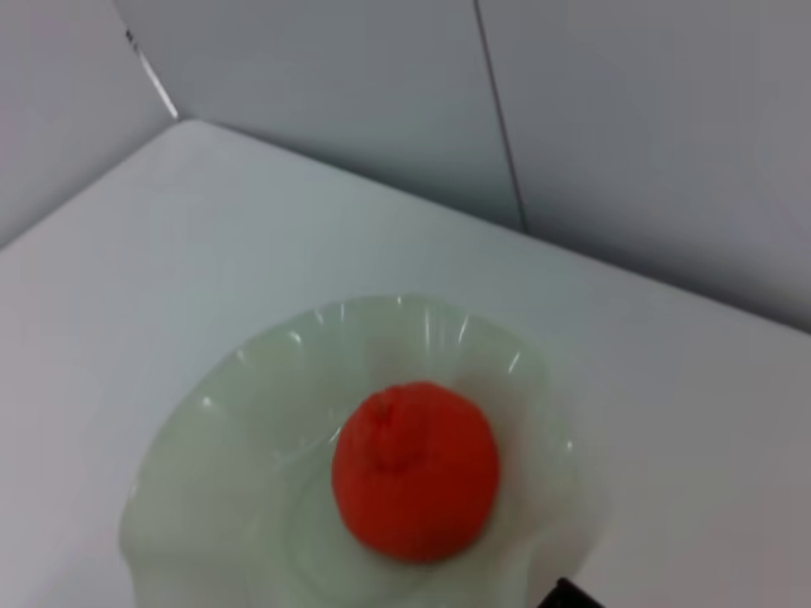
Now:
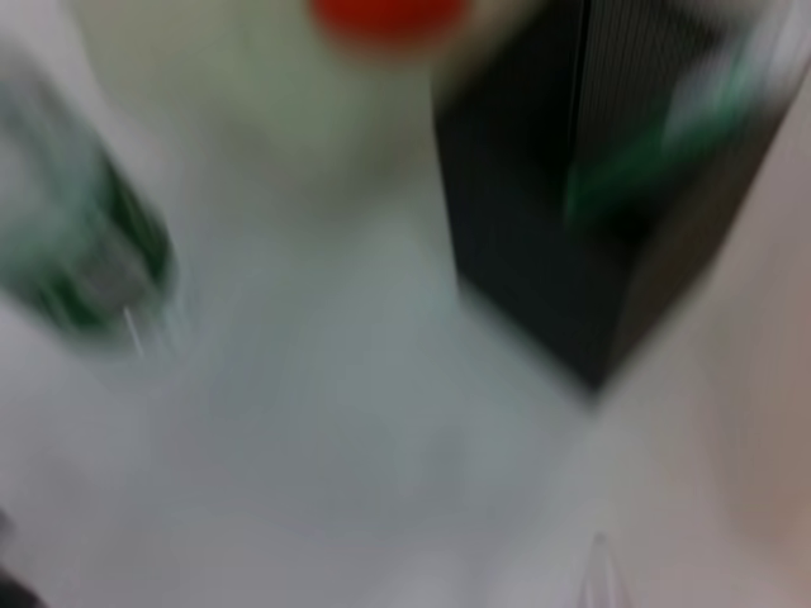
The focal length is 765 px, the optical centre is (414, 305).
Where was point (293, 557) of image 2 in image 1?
out of view
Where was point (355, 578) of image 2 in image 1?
out of view
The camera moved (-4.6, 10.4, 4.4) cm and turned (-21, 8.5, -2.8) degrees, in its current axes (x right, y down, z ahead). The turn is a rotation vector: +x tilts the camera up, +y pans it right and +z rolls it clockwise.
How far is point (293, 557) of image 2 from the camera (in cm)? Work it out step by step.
In image 1: out of view, so can't triangulate
Depth ≈ 27.1 cm
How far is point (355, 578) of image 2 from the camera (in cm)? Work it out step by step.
In image 1: out of view, so can't triangulate
Depth ≈ 26.6 cm
